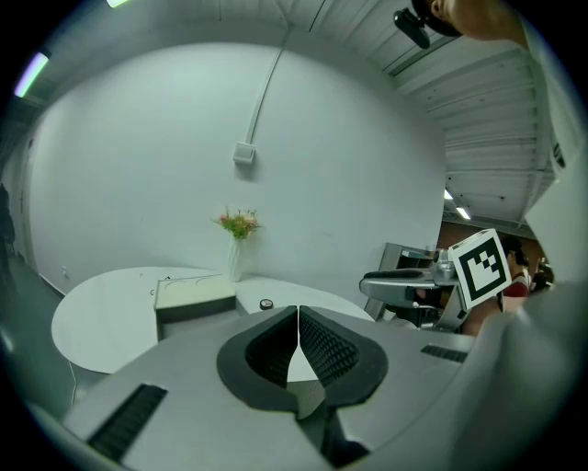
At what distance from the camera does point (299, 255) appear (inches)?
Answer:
Approximately 29.5 inches.
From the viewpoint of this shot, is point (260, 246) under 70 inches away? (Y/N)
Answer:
Y
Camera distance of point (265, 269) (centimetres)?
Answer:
It's about 71.5 centimetres away.
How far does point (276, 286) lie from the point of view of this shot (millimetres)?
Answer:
636 millimetres from the camera.
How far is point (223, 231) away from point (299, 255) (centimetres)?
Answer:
~41.0 centimetres
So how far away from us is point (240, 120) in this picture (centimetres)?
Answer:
Roughly 52.5 centimetres.
